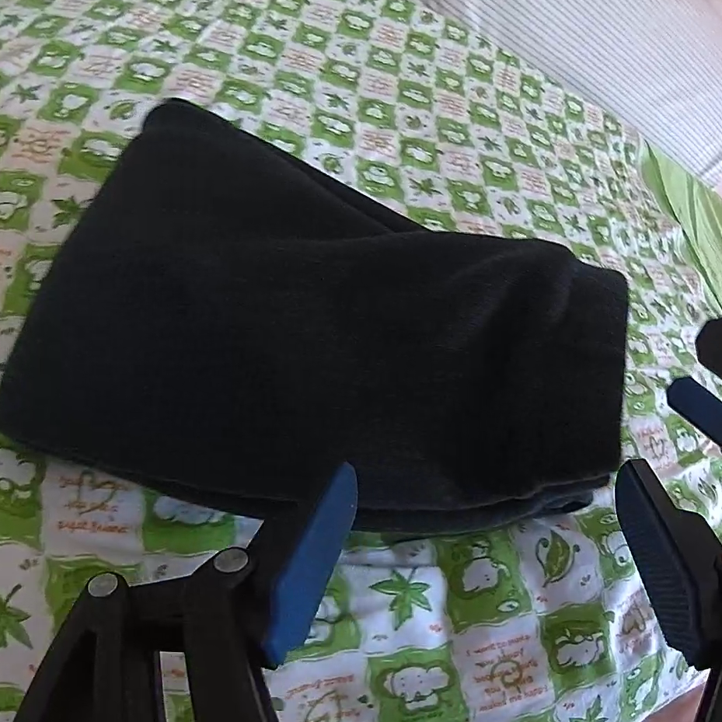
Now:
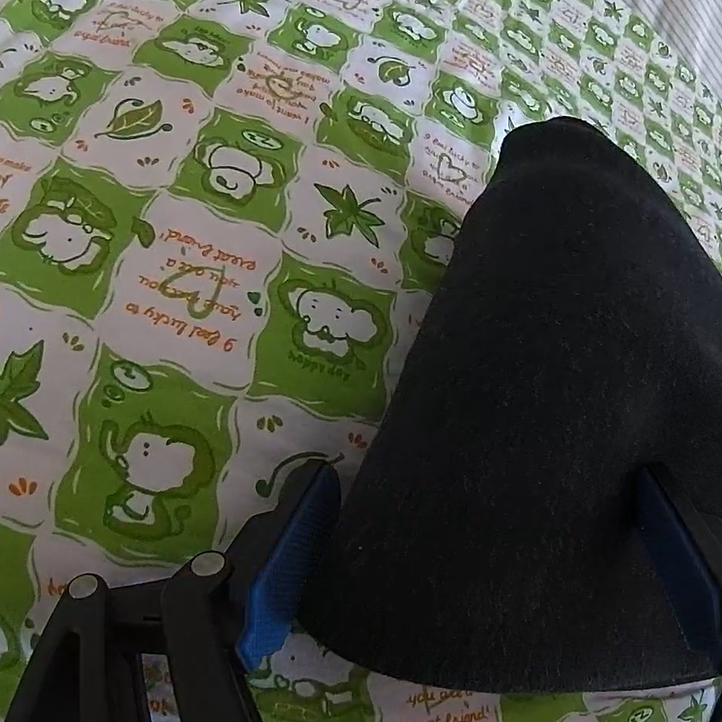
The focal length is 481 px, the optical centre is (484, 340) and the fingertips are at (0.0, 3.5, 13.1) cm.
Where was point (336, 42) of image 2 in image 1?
[82, 103]
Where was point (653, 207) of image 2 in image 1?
[212, 138]
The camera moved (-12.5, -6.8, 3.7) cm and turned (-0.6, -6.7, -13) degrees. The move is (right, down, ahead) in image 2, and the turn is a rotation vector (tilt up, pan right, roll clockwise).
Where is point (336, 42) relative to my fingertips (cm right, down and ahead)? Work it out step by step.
In image 1: (82, 103)
Lens distortion: too large to triangulate
Depth ≈ 18.6 cm
Right of the camera ≈ -7.0 cm
Down from the camera ≈ -13.9 cm
From the fingertips = (right, down, depth) − fingertips = (-7.0, -13.9, 18.6) − (0.0, 3.5, 13.1) = (-7.0, -17.4, 5.5) cm
Is that point where the fingertips would close? no
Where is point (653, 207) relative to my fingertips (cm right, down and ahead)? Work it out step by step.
In image 1: (212, 138)
Lens distortion: too large to triangulate
Depth ≈ 13.2 cm
Right of the camera ≈ 5.0 cm
Down from the camera ≈ -3.9 cm
From the fingertips = (right, down, depth) − fingertips = (5.0, -3.9, 13.2) − (0.0, 3.5, 13.1) = (5.0, -7.4, 0.1) cm
Is that point where the fingertips would close? no
